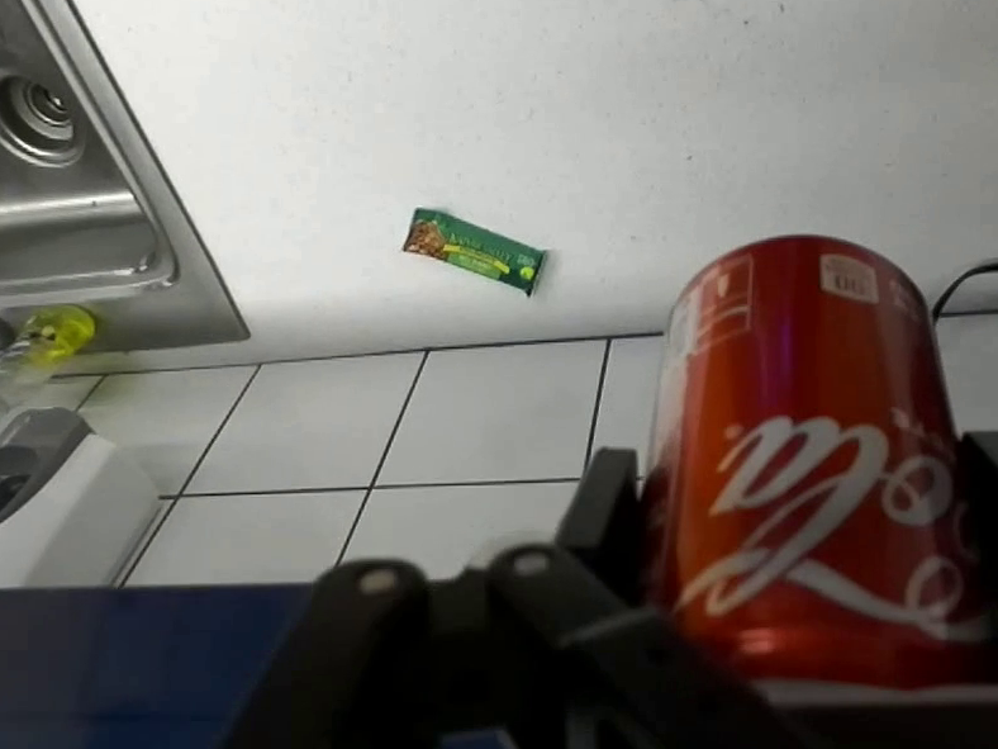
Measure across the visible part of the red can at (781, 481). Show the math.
Actual span ≈ 5.1 cm
Edges: (648, 507), (956, 448)
Span in the image = √((956 − 648)² + (507 − 448)²) = 314 px
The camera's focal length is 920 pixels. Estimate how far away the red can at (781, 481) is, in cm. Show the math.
Distance from the camera = focal length × actual span / span in the image = 920 × 5.1 / 314 = 14.9 cm
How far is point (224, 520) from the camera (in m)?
0.857
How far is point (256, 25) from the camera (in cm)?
78.4
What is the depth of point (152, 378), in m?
1.059
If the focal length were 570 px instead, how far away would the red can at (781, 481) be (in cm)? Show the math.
Distance from the camera = focal length × actual span / span in the image = 570 × 5.1 / 314 = 9.3 cm
